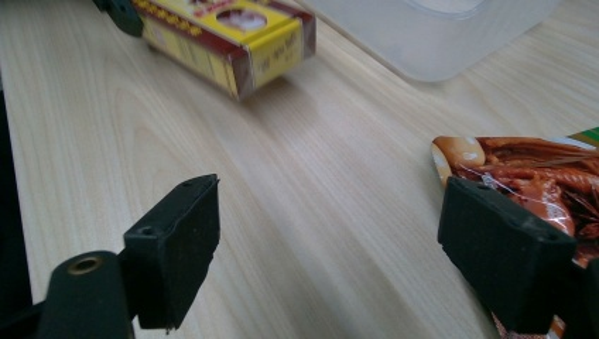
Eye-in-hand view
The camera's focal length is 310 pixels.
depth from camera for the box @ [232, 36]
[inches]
It's about 6.0 inches away.
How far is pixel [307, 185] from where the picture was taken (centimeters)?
The depth is 15.8 centimeters.
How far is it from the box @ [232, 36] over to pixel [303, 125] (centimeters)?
About 6.1 centimeters apart.
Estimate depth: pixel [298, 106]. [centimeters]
It's roughly 18.9 centimeters from the lens.
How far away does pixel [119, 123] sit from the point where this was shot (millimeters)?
The depth is 190 millimeters.
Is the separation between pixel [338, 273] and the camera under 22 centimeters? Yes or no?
yes
